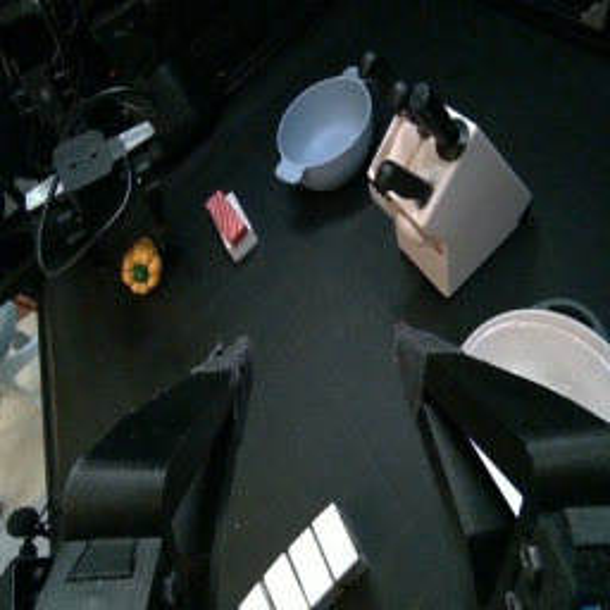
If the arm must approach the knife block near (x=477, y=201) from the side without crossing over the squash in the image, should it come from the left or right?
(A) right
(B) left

(A)

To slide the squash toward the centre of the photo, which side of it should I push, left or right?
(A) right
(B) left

(B)

